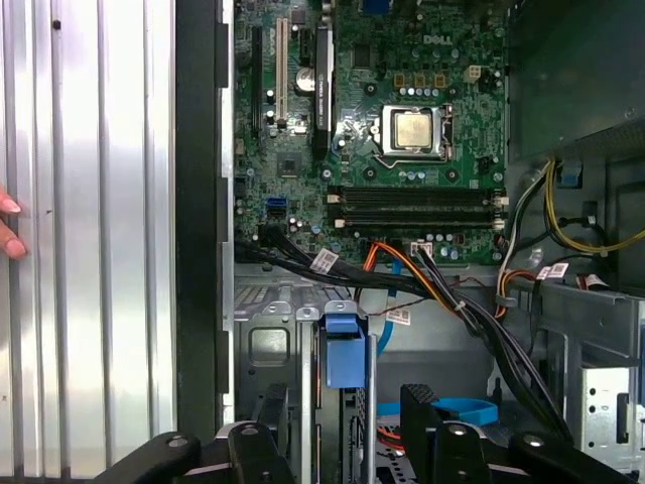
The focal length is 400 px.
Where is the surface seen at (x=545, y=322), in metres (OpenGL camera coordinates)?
(0.175, -0.058, -0.309)

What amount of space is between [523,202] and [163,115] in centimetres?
33.6

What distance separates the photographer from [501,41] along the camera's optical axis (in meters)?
0.36

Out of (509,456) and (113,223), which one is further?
(113,223)

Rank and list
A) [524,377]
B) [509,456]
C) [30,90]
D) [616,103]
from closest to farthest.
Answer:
[509,456], [616,103], [524,377], [30,90]

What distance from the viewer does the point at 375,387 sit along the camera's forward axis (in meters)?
0.23

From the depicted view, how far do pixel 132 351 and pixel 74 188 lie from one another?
0.16 meters

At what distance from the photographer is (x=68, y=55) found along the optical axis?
355mm

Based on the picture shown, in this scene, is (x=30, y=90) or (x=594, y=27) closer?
(x=594, y=27)

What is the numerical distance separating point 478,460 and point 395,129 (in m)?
0.30

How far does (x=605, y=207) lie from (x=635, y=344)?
0.21 metres

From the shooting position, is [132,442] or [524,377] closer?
[524,377]

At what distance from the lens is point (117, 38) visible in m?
0.36

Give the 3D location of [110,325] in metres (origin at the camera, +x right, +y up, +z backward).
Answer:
(-0.191, -0.070, -0.360)

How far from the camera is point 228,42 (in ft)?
0.65

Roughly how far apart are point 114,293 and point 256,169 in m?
0.17

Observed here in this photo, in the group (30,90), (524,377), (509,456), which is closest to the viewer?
(509,456)

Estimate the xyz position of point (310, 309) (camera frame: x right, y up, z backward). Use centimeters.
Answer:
(-0.5, -3.3, -21.4)

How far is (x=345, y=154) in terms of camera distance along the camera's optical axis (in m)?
0.35

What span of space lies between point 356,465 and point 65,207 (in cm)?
32.6

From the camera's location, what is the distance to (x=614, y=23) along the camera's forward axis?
0.824 ft

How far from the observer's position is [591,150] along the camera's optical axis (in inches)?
12.48

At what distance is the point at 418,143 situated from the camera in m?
0.35
